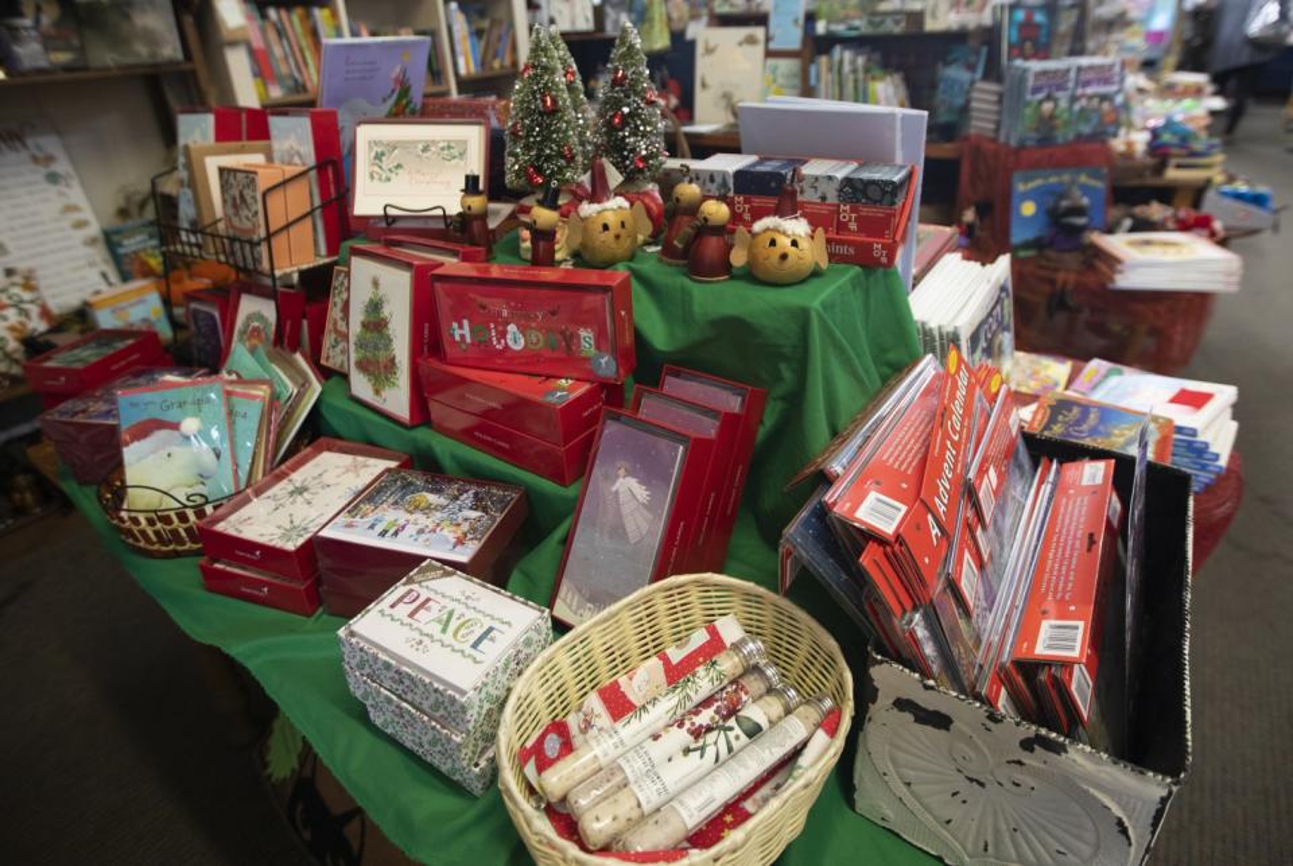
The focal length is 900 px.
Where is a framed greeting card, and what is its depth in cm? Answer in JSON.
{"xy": [629, 515], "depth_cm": 72.6}
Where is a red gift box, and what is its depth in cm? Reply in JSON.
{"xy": [282, 488], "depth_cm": 87.2}
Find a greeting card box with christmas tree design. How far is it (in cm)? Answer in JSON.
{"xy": [416, 531], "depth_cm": 77.4}
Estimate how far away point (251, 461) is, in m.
0.892
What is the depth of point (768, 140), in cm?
89.6
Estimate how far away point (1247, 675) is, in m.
1.161
